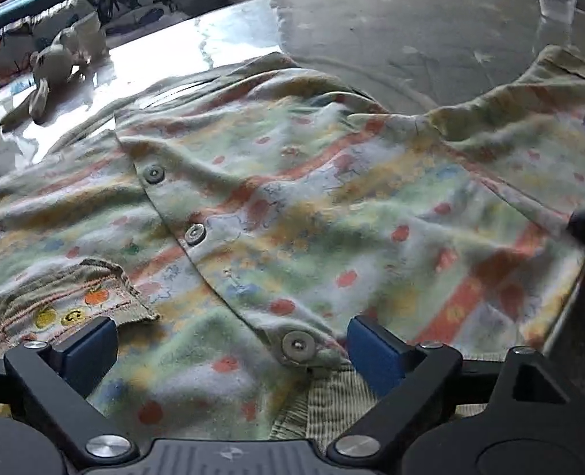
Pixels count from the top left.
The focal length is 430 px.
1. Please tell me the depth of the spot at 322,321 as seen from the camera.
Approx. 164 mm.
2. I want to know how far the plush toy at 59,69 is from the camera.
Approx. 419 mm.
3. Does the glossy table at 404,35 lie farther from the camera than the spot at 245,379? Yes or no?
Yes.
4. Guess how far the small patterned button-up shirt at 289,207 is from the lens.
Approx. 221 mm.
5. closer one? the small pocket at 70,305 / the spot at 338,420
The spot at 338,420.
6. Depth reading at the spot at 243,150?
Approx. 274 mm.
